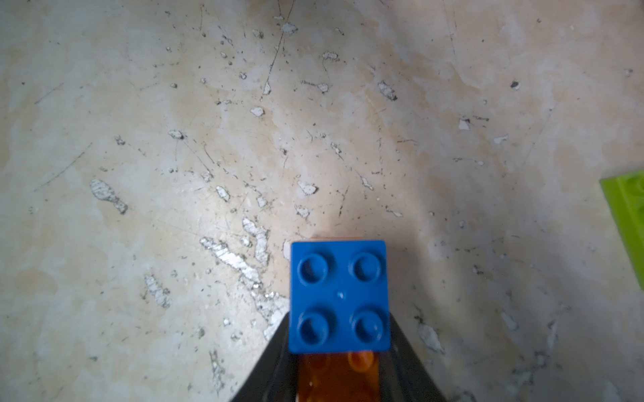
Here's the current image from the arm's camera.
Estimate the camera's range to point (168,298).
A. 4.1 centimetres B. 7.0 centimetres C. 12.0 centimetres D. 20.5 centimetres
C.
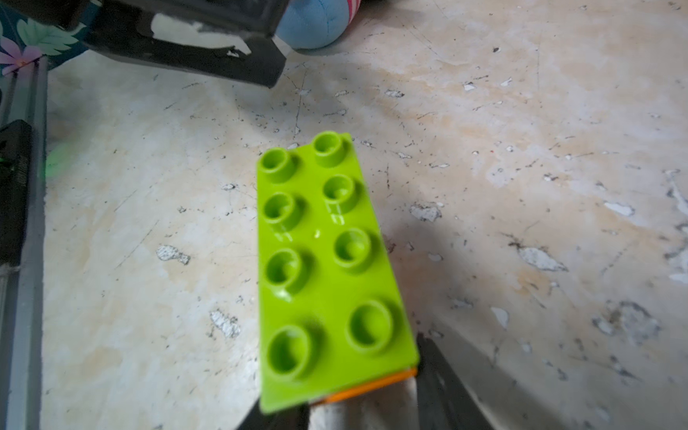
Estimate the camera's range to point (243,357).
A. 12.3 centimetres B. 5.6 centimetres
A.
